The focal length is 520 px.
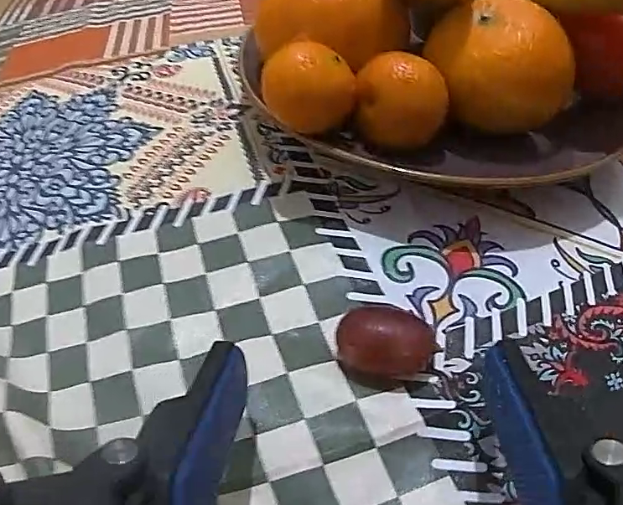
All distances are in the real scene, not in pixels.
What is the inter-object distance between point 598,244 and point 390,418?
0.107 metres

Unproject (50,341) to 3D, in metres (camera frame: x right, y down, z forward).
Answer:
(-0.088, 0.030, 0.156)

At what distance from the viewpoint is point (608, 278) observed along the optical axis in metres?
0.164

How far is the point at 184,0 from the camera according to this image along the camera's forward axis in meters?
0.766

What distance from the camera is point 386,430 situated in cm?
13.4

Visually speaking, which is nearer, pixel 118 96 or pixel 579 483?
pixel 579 483

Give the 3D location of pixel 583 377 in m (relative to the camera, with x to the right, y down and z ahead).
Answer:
(0.082, 0.040, 0.139)

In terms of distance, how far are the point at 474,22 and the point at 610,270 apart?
10.9cm

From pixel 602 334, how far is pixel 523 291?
31 millimetres

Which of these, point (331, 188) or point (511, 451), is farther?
point (331, 188)

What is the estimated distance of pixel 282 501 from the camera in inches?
4.80

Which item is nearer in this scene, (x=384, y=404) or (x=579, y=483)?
(x=579, y=483)

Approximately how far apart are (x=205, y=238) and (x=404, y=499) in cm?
11.1

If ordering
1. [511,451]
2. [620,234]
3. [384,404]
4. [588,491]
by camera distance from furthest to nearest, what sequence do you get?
[620,234], [384,404], [511,451], [588,491]

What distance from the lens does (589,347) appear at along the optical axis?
0.146 metres

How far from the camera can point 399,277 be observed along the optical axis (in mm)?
169

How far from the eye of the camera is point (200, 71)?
26.2cm

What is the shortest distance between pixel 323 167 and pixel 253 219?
0.127 feet

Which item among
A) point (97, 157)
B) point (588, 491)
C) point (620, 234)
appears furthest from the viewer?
point (97, 157)

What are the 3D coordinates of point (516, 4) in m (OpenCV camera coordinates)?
(0.080, -0.099, 0.177)

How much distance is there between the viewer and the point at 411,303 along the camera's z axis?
0.162 m

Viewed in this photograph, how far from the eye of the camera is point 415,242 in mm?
179

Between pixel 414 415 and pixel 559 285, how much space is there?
72 millimetres
